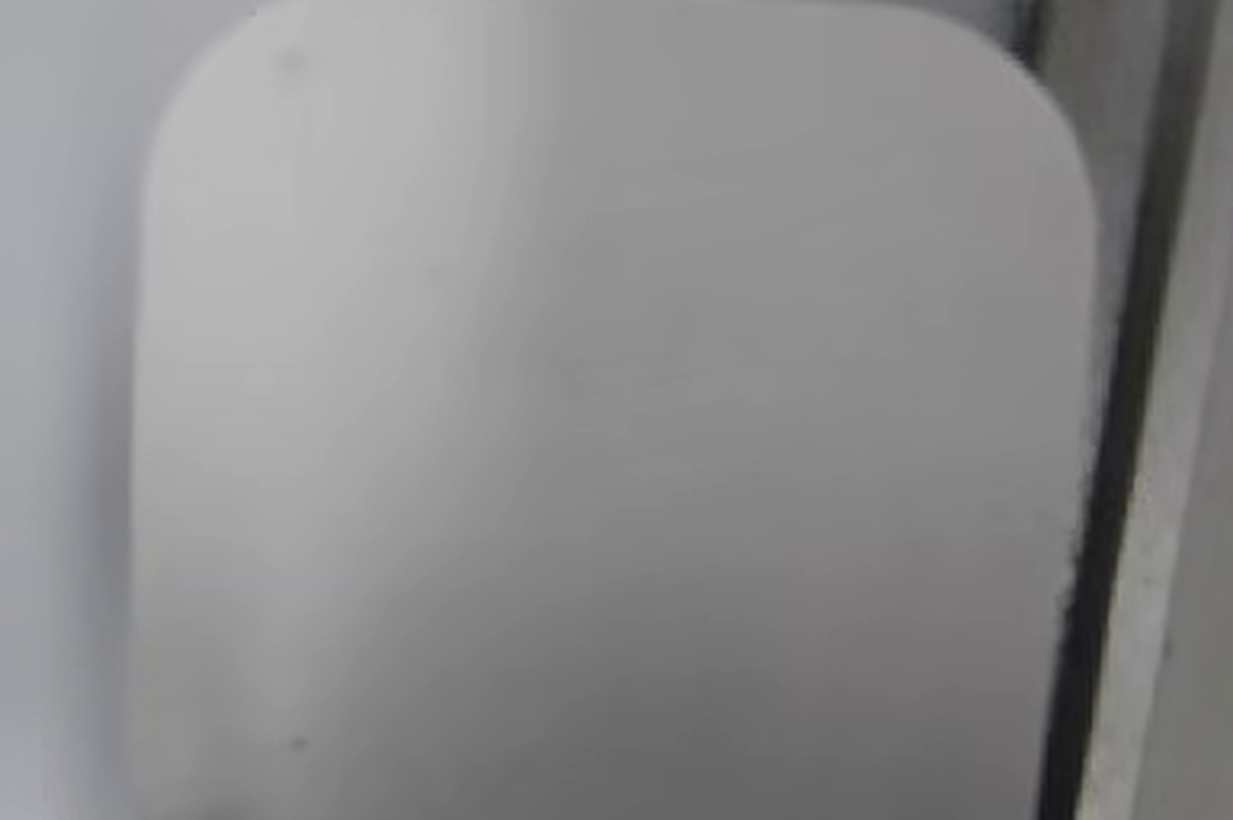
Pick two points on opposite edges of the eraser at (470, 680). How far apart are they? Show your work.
True size ≈ 6.1 cm
Edges: (129, 669), (1048, 699)
Size in the image = √((1048 − 129)² + (699 − 669)²) = 919 px
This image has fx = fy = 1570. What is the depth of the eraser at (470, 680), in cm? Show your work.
Distance from the camera = focal length × true size ÷ size in the image = 1570 × 6.1 ÷ 919 = 10.4 cm
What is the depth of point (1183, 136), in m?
0.119
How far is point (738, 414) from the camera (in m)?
0.101
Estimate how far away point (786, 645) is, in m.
0.103
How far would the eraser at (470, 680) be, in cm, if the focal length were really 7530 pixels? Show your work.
Distance from the camera = focal length × true size ÷ size in the image = 7530 × 6.1 ÷ 919 = 50.0 cm
